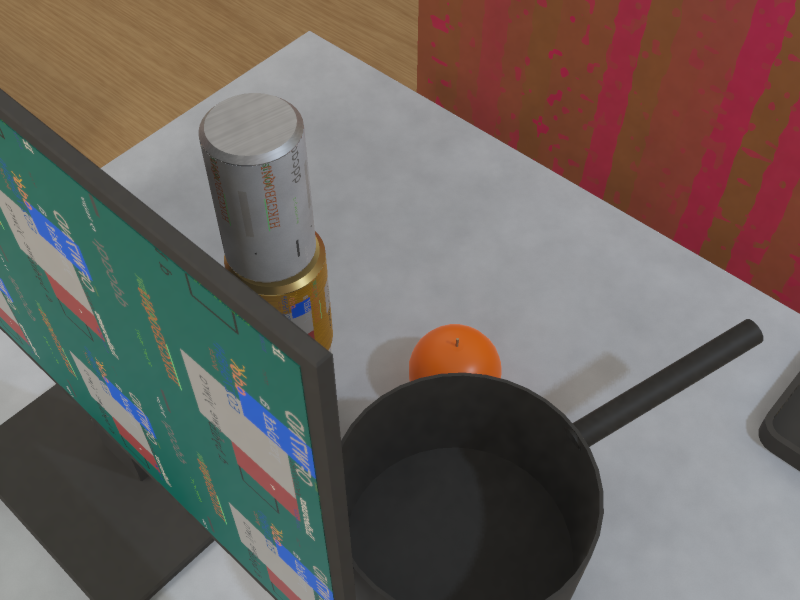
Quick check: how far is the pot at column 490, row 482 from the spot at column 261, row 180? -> 36.3cm
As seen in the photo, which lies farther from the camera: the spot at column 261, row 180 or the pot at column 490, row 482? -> the pot at column 490, row 482
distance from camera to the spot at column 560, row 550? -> 78.0cm
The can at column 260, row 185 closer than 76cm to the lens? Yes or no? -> yes
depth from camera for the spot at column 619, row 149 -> 128.7cm
